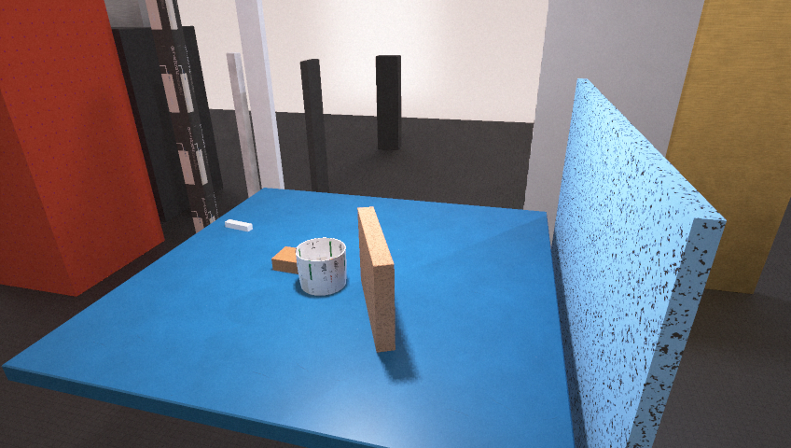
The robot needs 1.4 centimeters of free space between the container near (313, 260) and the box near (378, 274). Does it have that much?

Yes.

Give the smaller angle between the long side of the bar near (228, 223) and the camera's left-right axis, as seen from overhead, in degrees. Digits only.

24

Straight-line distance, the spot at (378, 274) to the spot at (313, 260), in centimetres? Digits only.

27.8

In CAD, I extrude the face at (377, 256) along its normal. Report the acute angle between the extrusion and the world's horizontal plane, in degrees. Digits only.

89

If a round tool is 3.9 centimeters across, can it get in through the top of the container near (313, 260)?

Yes.

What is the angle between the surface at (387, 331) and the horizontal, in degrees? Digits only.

90

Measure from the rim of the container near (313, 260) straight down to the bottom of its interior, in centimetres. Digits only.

6.7

